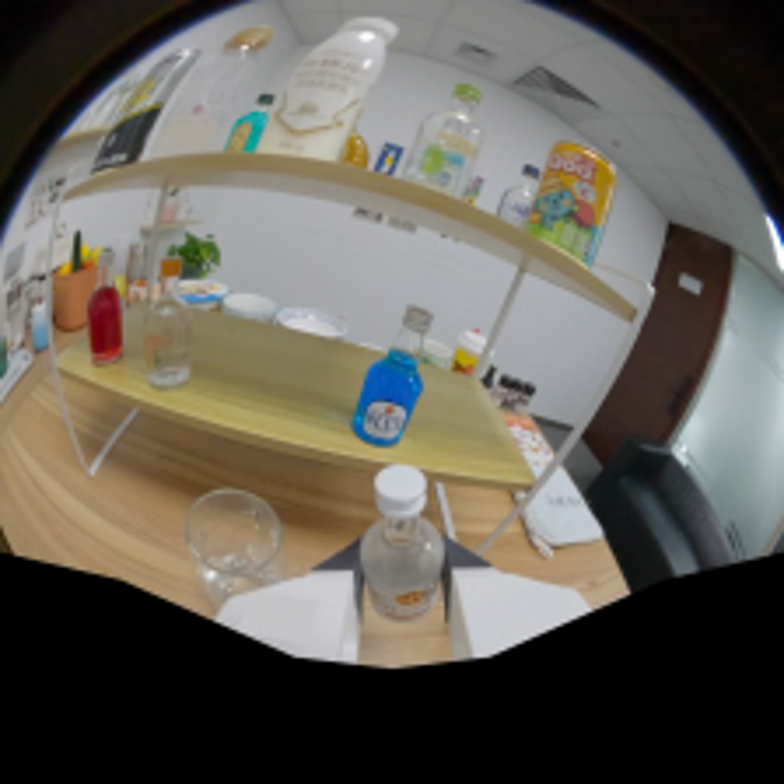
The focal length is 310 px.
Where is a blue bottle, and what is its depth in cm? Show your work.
Position in the image: (393, 386)
Edges: (373, 444), (419, 308)
Span in pixels = √((419 − 373)² + (444 − 308)²) = 144 px
Actual span ≈ 9.9 cm
Distance = focal length × actual span ÷ span in pixels = 310 × 9.9 ÷ 144 = 21.3 cm
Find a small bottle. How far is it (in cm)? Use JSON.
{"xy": [400, 558], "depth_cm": 10.2}
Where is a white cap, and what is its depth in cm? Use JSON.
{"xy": [400, 491], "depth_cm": 9.0}
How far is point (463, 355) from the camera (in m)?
0.661
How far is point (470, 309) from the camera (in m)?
2.031
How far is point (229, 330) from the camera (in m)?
0.303
